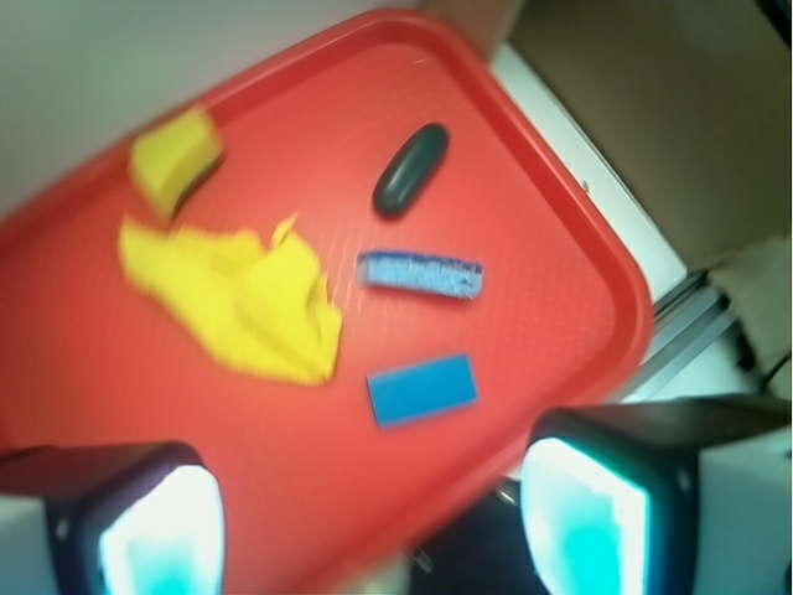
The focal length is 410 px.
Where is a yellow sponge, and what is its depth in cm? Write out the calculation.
Pixel: (171, 158)
Edges: (140, 191), (211, 120)
Apparent size = √((211 - 140)² + (191 - 120)²) = 100 px
Real size ≈ 6.3 cm
Depth = focal length · real size / apparent size = 410 · 6.3 / 100 = 25.8 cm
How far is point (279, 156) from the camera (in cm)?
27.4
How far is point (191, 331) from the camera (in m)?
0.254
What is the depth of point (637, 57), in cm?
23.0
